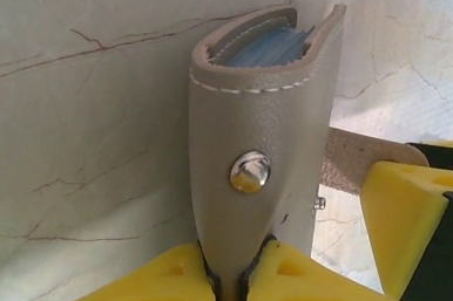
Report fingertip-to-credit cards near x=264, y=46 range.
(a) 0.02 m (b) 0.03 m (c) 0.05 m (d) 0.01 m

(c)

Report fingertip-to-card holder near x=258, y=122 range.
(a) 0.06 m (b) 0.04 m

(b)

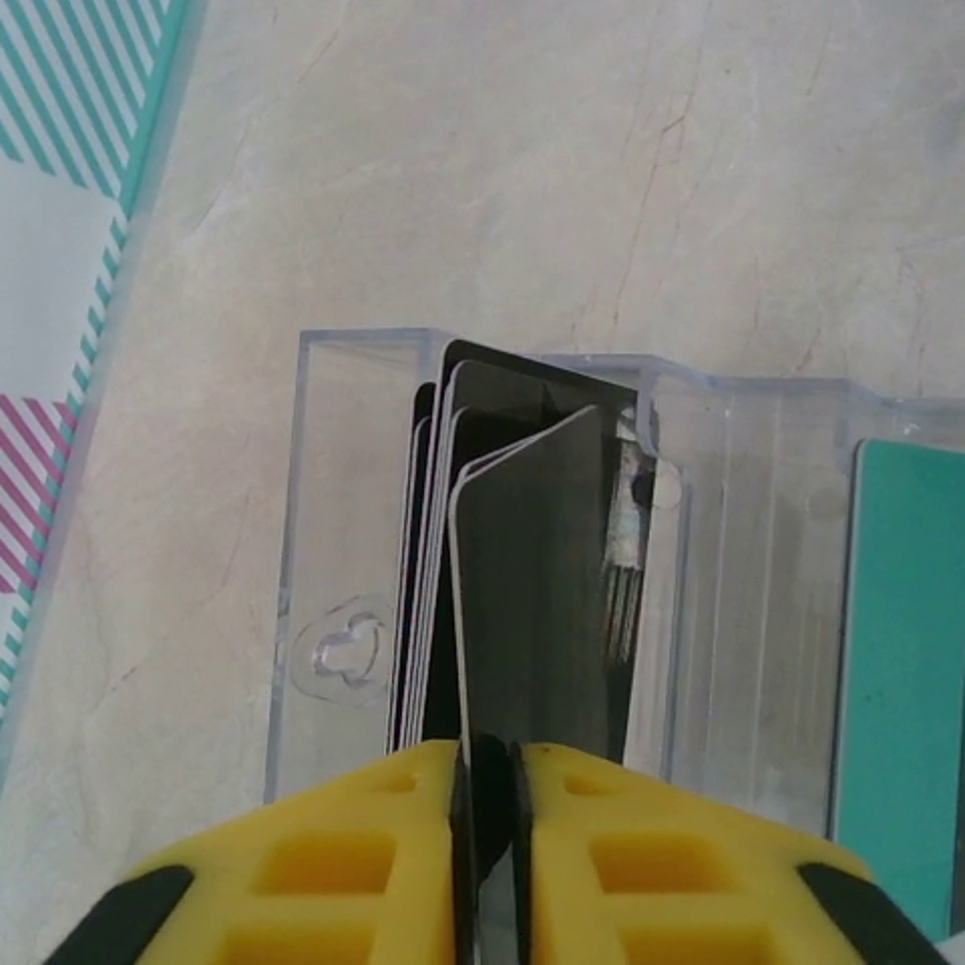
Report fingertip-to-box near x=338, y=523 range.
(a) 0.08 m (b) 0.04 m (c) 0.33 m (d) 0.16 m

(d)

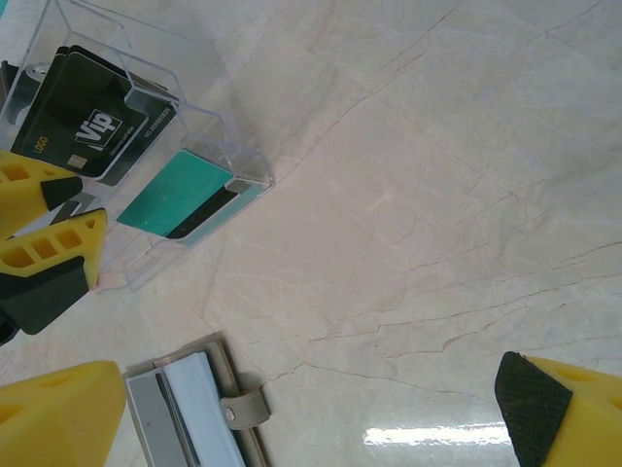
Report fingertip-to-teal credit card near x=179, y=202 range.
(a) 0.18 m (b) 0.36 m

(a)

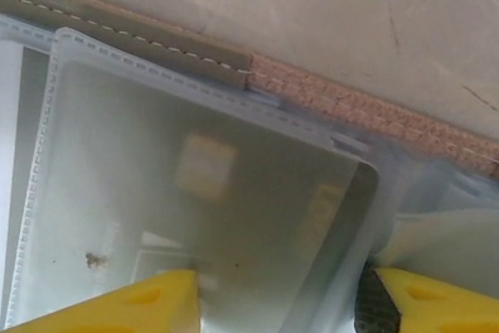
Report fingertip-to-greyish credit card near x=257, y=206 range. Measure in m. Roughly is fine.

0.02 m

